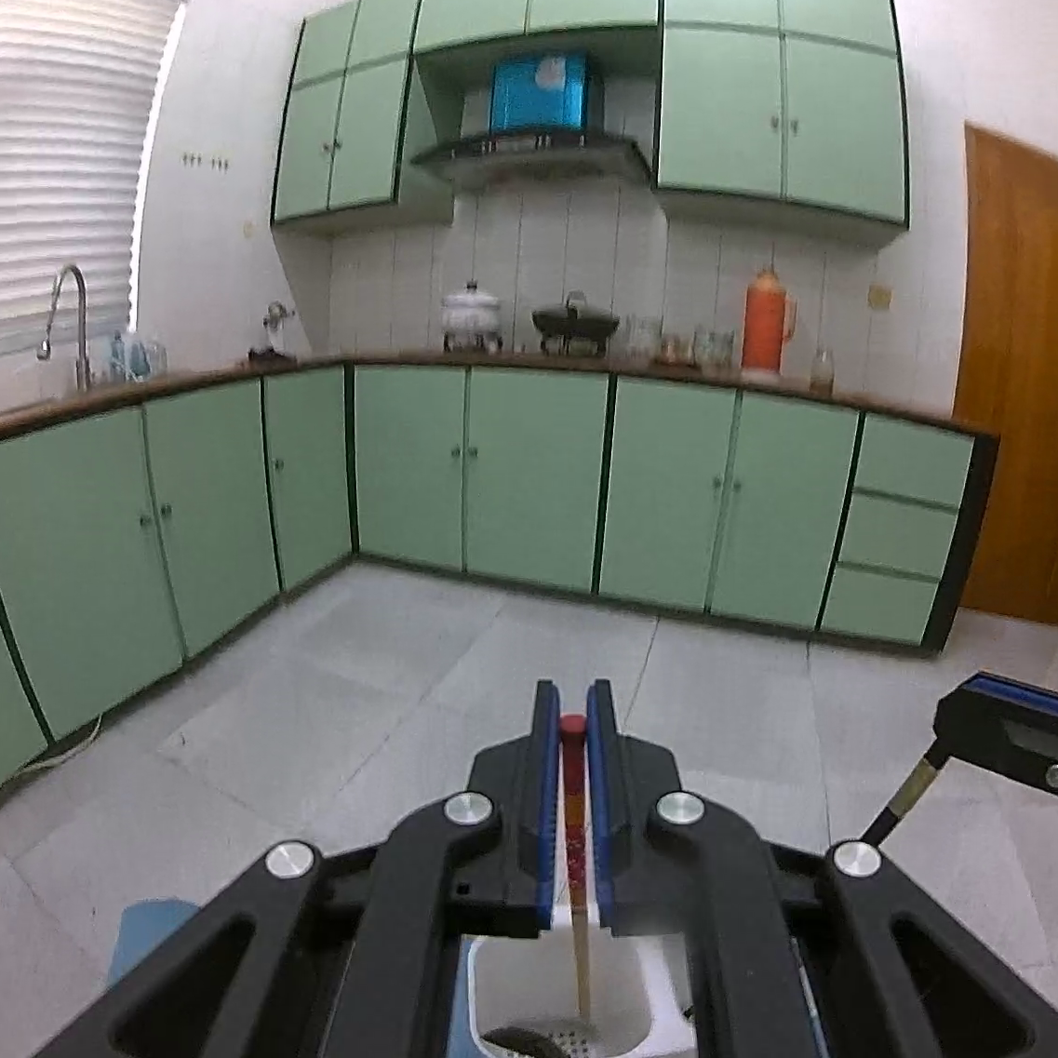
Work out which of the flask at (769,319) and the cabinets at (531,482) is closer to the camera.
That's the flask.

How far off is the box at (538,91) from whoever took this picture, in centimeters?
The camera is 151.4 cm from the box at (538,91).

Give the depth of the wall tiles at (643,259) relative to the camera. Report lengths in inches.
76.2 in.

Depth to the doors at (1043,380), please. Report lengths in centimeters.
It's roughly 162.3 cm from the lens.

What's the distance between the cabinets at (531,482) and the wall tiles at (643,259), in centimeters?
Best guess: 98.5 cm.

